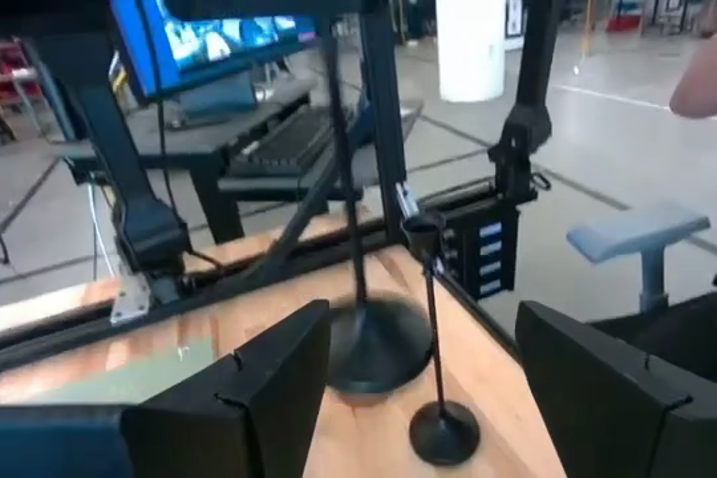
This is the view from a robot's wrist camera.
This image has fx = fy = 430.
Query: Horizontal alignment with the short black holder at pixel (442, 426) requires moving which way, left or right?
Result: Pretty sure it's right.
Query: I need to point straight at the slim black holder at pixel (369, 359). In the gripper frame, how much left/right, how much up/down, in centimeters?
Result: It's 2.9 centimeters left and 21.7 centimeters down in the gripper's frame.
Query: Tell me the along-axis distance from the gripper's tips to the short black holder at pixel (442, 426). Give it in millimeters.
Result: I'd say 236 millimeters.
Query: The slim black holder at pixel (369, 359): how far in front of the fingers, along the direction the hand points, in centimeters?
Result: 29.1 centimeters along the approach axis.
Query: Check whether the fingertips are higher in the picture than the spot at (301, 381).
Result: Yes.
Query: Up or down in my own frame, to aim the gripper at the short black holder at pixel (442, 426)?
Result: You'd move down.
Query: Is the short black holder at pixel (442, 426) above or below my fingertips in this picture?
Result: In the picture, the short black holder at pixel (442, 426) is below the fingertips.
